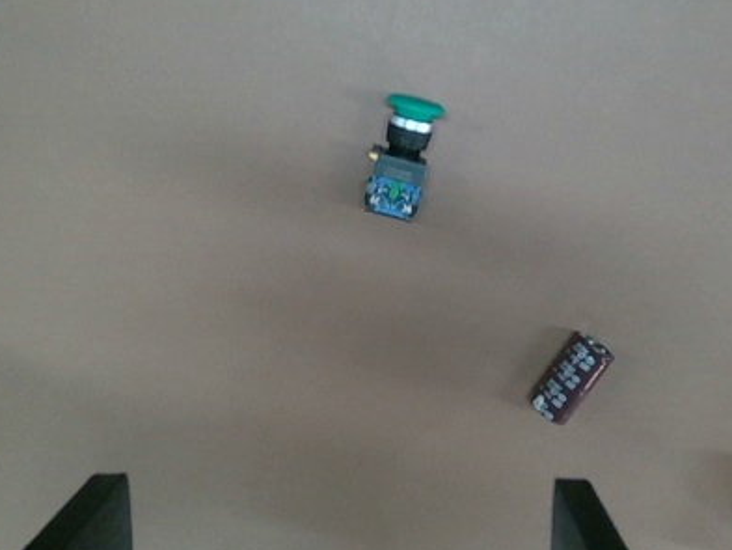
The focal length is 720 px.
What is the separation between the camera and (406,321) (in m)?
0.521

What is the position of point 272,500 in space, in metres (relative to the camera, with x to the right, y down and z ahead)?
(-0.071, 0.173, 0.567)

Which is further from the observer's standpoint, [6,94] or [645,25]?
[6,94]

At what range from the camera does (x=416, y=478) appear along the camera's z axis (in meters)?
0.554

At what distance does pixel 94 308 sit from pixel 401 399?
0.234 metres

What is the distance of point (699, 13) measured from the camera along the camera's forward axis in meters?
0.448

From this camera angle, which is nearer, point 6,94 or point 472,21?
point 472,21

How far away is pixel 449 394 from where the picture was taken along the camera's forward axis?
1.750 feet

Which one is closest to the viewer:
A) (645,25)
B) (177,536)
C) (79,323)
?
(645,25)

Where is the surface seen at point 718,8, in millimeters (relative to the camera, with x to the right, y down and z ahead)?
(228, -173, 447)

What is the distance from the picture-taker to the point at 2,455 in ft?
1.878

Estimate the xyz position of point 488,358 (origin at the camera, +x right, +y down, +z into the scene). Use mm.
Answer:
(90, 60, 524)

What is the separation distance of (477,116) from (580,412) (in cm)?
23.0

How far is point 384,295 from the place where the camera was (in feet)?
1.694

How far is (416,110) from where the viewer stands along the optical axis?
0.449 metres

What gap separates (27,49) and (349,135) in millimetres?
225

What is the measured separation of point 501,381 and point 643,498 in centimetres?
14.6

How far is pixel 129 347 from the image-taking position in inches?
21.27

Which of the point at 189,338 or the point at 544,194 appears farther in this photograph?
the point at 189,338

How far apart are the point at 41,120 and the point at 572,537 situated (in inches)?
18.69

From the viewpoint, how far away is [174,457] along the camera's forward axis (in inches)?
22.15

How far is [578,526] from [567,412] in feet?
1.283

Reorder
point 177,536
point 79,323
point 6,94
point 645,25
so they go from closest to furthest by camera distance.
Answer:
point 645,25 < point 6,94 < point 79,323 < point 177,536
